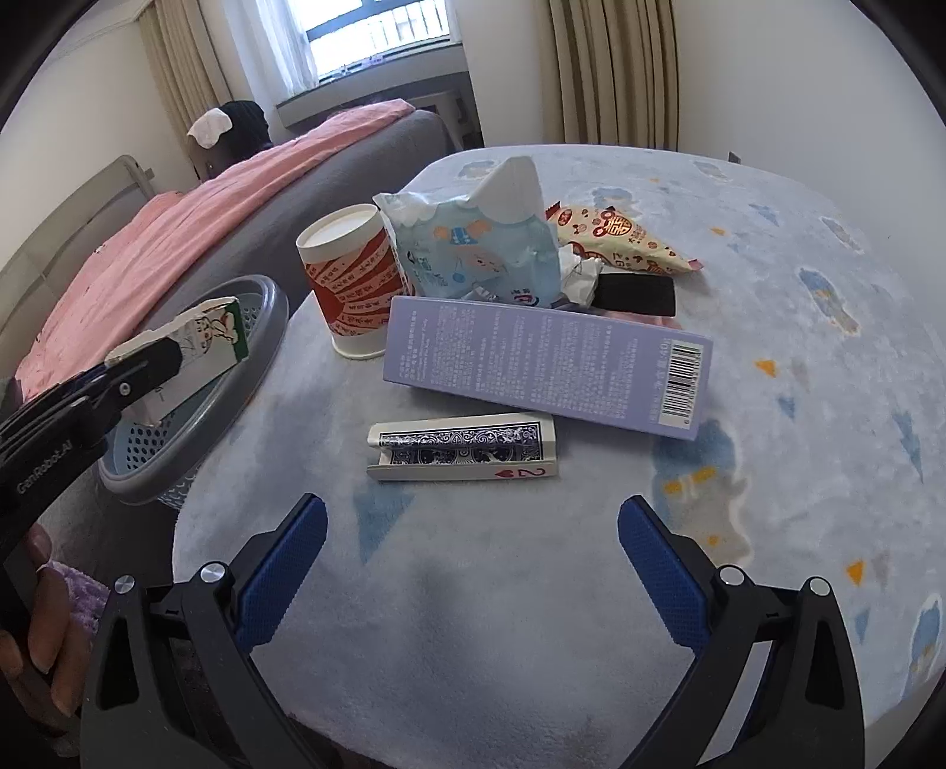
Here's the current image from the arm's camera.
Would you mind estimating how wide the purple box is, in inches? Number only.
1.7
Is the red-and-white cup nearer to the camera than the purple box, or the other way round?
purple box
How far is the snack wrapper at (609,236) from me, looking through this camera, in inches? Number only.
9.1
